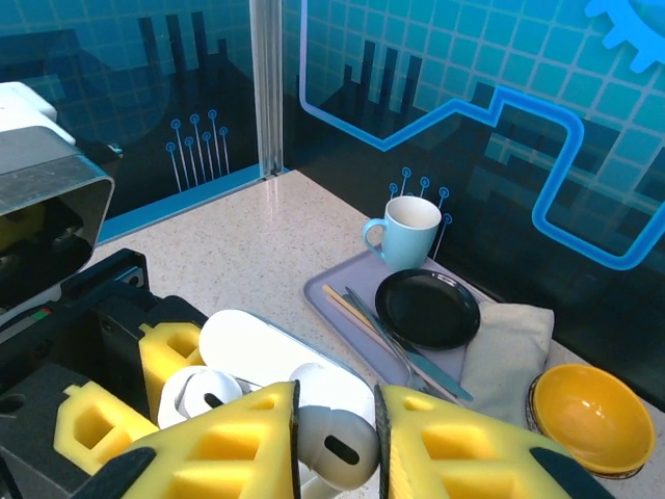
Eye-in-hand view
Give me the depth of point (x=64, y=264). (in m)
~0.123 m

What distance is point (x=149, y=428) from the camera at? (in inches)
~4.6 in

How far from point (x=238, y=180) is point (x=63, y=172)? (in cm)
~78.8 cm

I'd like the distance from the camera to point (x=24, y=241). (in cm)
~10.5 cm

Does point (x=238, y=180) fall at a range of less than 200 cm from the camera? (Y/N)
Y

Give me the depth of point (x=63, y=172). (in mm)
~98 mm

